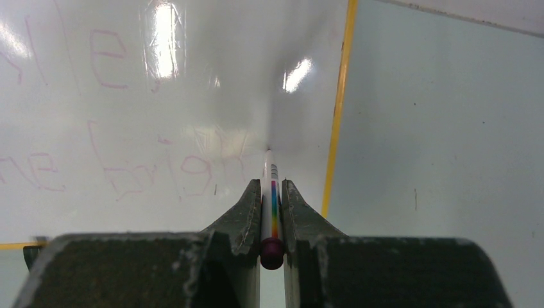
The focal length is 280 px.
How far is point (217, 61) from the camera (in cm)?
19.7
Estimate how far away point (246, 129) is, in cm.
22.0
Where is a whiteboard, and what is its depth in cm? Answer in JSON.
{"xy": [157, 88], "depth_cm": 20.1}
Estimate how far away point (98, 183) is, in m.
0.229
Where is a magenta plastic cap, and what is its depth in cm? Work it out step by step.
Position in the image: (272, 250)
Edge pixels: (272, 237), (272, 269)
Apparent size = 269 − 237 = 32 px
True size ≈ 1.0 cm
Depth = focal length × true size / apparent size = 280 × 1.0 / 32 = 8.8 cm
